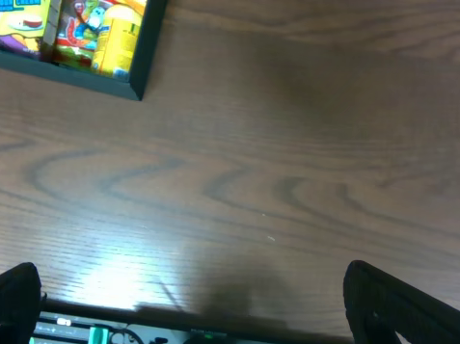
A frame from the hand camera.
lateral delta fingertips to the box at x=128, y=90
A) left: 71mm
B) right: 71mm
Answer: A
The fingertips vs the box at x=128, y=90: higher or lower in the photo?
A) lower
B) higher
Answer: A
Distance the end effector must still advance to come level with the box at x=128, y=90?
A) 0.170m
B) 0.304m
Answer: B
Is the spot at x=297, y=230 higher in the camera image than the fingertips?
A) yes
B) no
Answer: A
